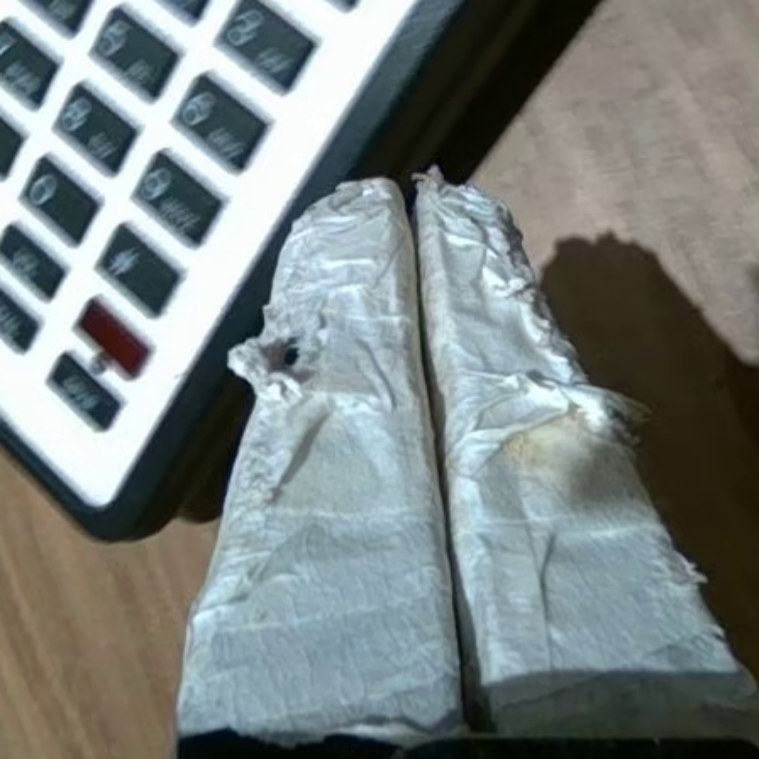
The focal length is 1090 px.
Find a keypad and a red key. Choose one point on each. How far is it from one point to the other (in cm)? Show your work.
Keypad: at (221, 122), depth ≈ 17.4 cm
Red key: at (100, 326), depth ≈ 19.0 cm
Offset across the image ≈ 4.0 cm
Depth offset = 19.0 - 17.4 = 1.6 cm
Total distance = sqrt(offset across the image^2 + depth offset^2) = sqrt(4.0^2 + 1.6^2) = 4.3 cm
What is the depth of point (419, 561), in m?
0.075
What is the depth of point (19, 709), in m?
0.247
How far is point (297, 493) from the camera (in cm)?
8.0
